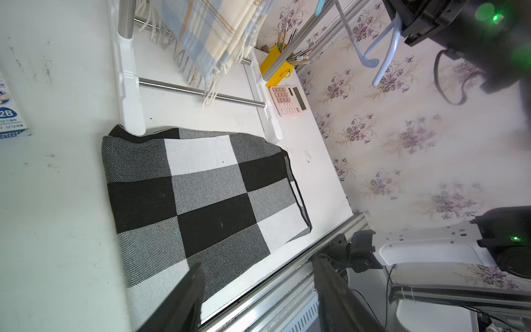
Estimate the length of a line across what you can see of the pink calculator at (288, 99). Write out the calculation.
Physical span ~ 12.0 cm
Edges: (283, 86), (295, 115)
Span in the image = sqrt((295 - 283)**2 + (115 - 86)**2) = 31 px
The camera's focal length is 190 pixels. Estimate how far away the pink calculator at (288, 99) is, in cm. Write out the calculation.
Depth = focal length * physical span / span in the image = 190 * 12.0 / 31 = 73.5 cm
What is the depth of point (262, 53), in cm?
75.4
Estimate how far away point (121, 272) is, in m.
0.280
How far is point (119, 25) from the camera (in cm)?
33.2
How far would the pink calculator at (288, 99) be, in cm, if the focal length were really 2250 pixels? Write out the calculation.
Depth = focal length * physical span / span in the image = 2250 * 12.0 / 31 = 871.0 cm
